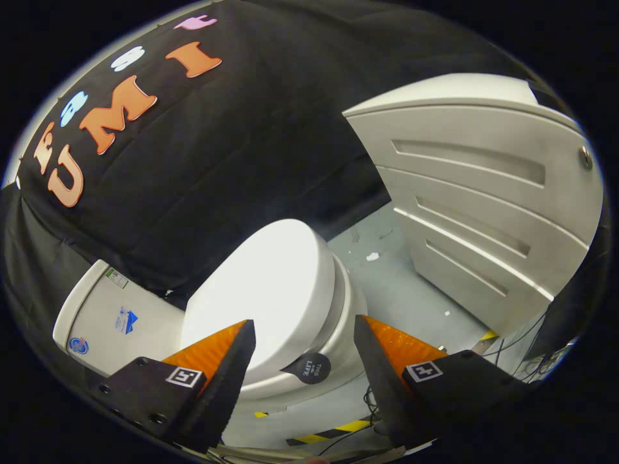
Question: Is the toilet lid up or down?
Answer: down

Question: Camera distance of the surface at (454, 318)?
Answer: ~47.0 cm

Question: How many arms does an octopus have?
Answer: An octopus has eight arms.

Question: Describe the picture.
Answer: A fisheye view shows a gripper with orange-lined fingers in front of a white toilet, with a pale grooved panel to the right and a black cloth backdrop bearing colourful letters.

Question: Looking at this photo, what's the depth of the round black sticker near (312, 368)?
Answer: ~17.9 cm

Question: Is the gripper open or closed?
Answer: The gripper is open.

Question: What is the distance between the camera and the spot near (478, 200)?
Answer: ~19.9 cm

